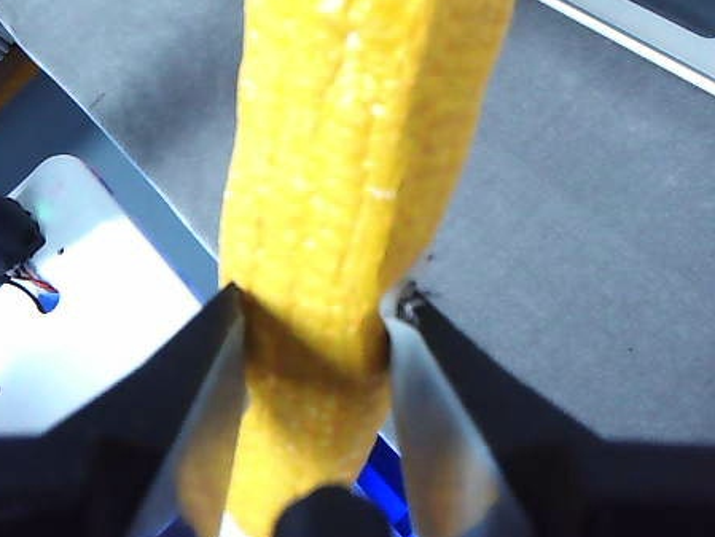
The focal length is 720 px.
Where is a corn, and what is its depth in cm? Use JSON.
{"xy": [351, 148], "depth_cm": 10.4}
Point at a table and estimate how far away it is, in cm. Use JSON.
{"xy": [596, 246], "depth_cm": 42.0}
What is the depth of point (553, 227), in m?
0.43
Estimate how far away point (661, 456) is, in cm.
5.8
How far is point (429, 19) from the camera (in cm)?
9.6
